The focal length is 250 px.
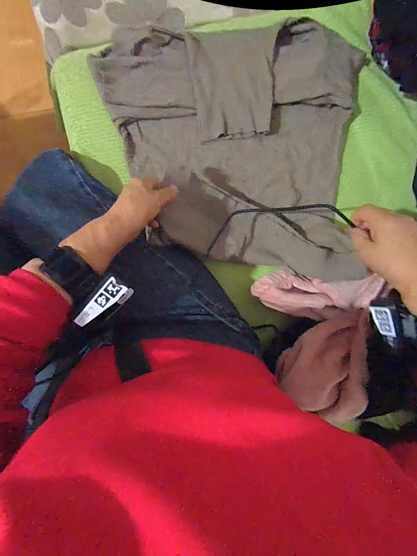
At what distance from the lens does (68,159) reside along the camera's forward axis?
1.287 ft

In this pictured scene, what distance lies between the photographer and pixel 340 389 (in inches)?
15.45

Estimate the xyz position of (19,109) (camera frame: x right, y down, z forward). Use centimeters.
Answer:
(-66.6, -59.1, 86.3)

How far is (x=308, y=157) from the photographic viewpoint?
17.85 inches

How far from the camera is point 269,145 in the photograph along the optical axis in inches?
17.69

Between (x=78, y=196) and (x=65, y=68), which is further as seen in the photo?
(x=65, y=68)

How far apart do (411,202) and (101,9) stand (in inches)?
25.78

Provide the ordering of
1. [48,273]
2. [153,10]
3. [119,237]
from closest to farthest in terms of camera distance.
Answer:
[48,273] → [119,237] → [153,10]

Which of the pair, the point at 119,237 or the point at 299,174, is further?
the point at 299,174

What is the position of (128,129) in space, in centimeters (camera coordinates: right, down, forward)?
(-13.9, -25.8, 42.6)

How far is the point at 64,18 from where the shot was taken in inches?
16.28

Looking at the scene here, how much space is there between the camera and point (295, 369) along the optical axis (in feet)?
1.265

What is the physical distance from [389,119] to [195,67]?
36.6 cm

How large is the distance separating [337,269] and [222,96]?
13.99 inches

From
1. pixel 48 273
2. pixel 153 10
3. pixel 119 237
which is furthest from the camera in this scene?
pixel 153 10

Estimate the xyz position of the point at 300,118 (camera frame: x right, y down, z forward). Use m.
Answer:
(0.168, -0.289, 0.446)

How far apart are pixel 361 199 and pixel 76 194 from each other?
501 millimetres

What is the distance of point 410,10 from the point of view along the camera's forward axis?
16.33 inches

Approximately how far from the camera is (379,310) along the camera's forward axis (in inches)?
12.29

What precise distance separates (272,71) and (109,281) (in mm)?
448

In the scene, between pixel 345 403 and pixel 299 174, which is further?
pixel 299 174

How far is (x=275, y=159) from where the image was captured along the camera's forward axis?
45.2cm

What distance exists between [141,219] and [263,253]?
23.4 centimetres
